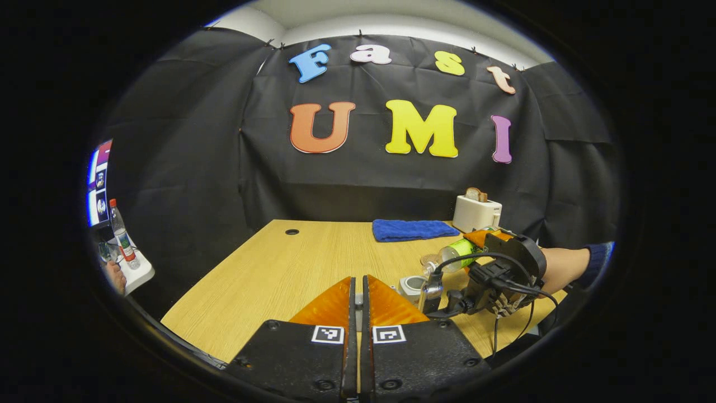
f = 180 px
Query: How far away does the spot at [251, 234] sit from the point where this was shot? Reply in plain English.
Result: Depth: 81.0 centimeters.
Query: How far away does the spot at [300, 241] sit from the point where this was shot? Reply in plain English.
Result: Depth: 57.2 centimeters.
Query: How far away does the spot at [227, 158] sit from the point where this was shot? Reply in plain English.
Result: Depth: 63.8 centimeters.
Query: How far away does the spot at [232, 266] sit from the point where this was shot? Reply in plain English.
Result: Depth: 35.3 centimeters.
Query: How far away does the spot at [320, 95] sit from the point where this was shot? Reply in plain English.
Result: Depth: 70.9 centimeters.
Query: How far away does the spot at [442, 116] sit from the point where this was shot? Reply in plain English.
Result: Depth: 68.4 centimeters.
